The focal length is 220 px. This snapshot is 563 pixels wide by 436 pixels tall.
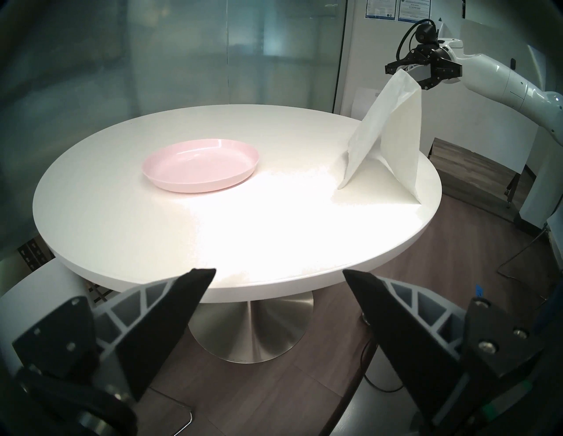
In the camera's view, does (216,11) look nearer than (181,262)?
No

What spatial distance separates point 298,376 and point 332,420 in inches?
7.68

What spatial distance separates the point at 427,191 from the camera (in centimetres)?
32.7

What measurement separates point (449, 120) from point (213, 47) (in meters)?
1.98

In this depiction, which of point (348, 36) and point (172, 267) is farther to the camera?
point (348, 36)

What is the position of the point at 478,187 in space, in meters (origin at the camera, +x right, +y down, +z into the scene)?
(2.287, -0.335, 2.128)

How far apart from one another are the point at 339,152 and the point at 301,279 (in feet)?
1.12

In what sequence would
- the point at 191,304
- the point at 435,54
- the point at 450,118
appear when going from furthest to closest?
the point at 450,118 → the point at 435,54 → the point at 191,304

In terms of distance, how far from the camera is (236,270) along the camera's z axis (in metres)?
0.19

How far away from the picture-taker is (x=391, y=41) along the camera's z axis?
153.3cm

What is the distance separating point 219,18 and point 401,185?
1.09 meters

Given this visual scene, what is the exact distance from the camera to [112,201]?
0.855 ft

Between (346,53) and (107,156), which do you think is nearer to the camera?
(107,156)

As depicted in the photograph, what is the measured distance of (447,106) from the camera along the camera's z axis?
5.255ft

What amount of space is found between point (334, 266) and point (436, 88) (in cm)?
220.0

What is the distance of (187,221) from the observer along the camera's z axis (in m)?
0.24

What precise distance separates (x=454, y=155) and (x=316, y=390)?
3.21 meters

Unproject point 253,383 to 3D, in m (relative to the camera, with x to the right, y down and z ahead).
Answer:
(-0.097, 0.604, 0.707)

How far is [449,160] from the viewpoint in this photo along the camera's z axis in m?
2.59

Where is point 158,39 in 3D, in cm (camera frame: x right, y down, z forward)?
(-47.9, -69.4, 68.7)

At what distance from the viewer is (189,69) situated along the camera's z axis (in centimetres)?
85.1

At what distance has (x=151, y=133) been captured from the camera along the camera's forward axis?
0.51 metres

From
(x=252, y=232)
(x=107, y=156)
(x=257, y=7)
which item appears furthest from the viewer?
(x=257, y=7)
